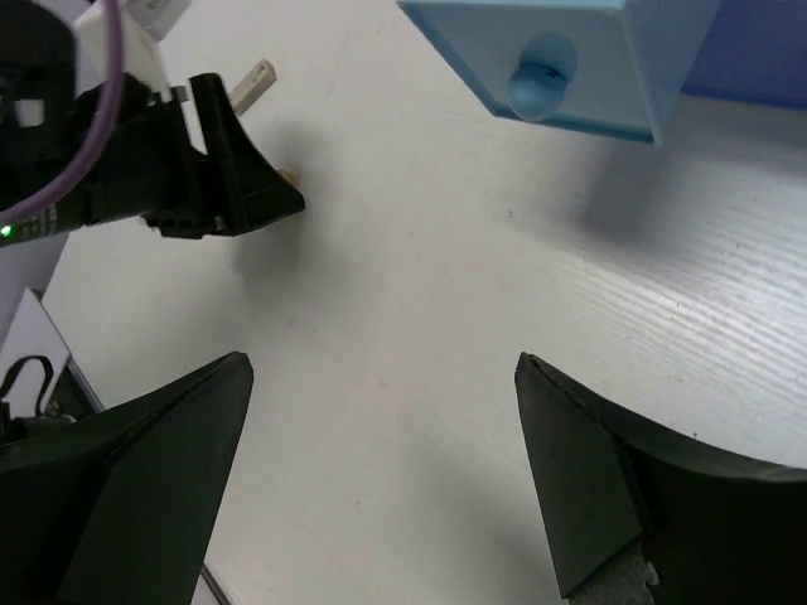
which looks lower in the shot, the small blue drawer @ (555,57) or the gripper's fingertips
The gripper's fingertips.
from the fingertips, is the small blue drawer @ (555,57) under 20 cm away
Yep.
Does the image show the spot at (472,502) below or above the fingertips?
Below.
